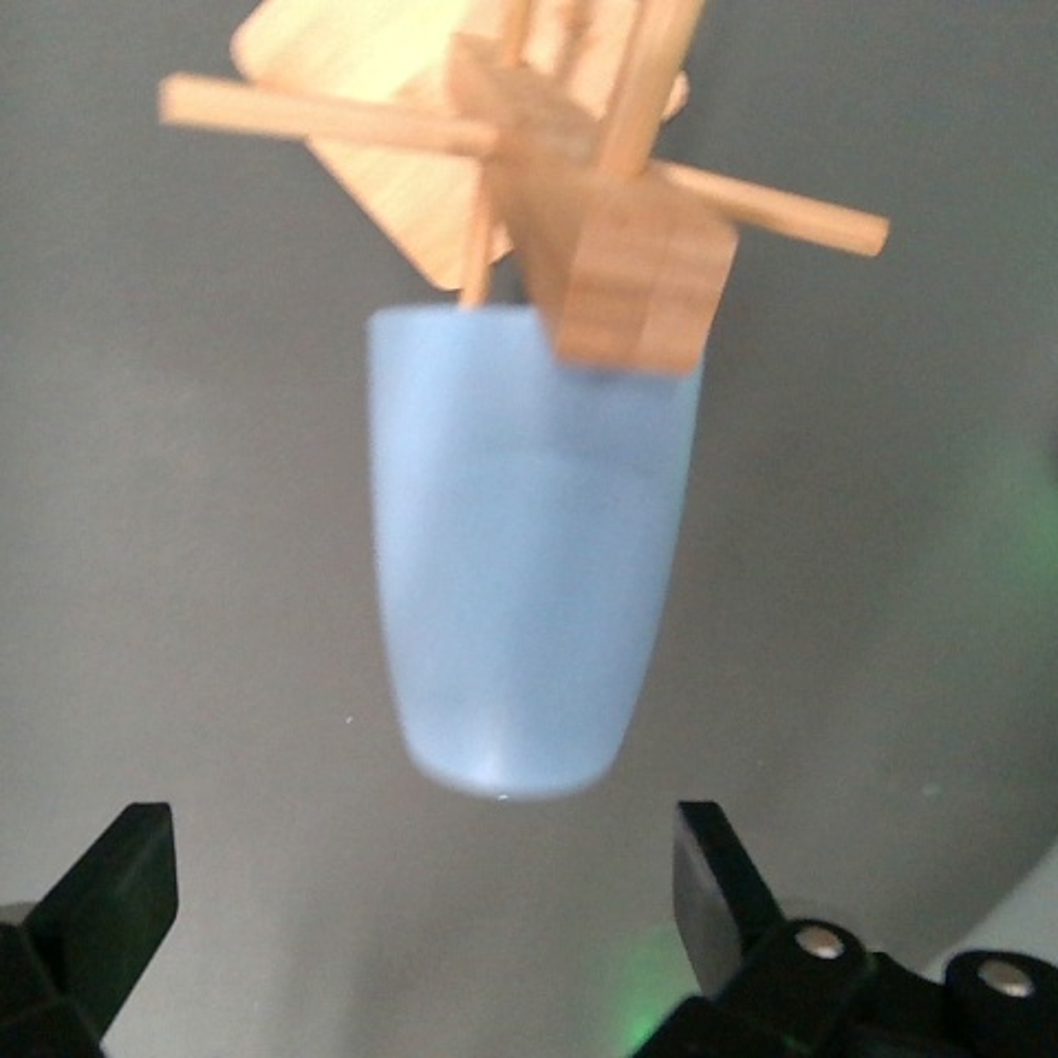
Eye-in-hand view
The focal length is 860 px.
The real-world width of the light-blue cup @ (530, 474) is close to 3.1 in.
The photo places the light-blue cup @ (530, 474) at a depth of 7.7 in.
